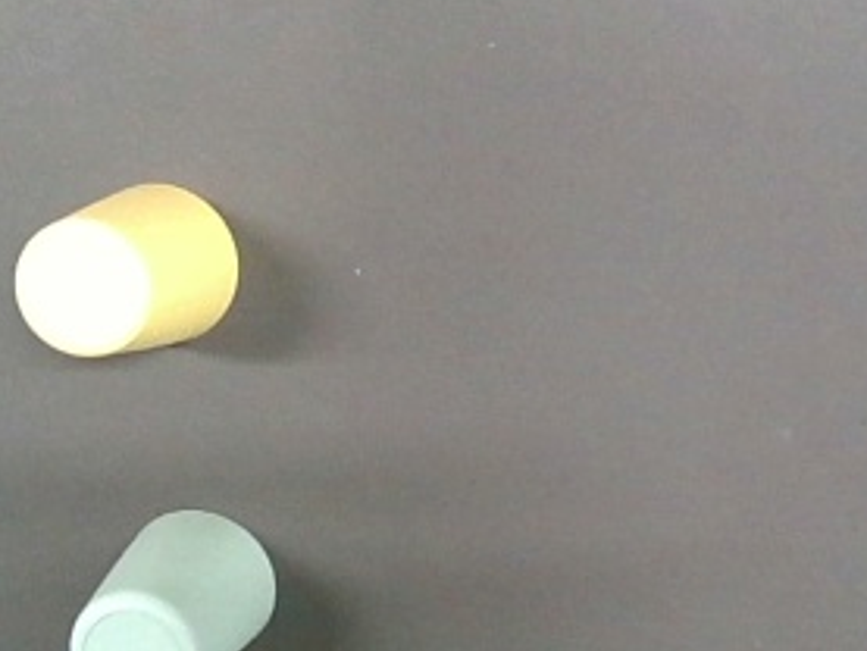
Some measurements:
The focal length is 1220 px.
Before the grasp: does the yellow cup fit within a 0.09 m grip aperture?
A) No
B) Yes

B

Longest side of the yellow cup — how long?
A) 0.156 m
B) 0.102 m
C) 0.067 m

B

